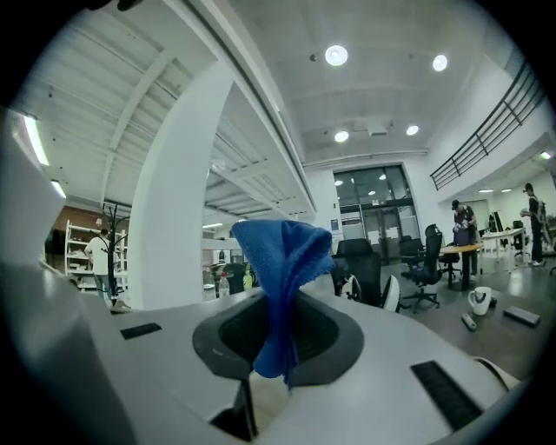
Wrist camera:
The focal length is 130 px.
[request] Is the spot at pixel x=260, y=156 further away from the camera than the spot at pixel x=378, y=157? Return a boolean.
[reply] false
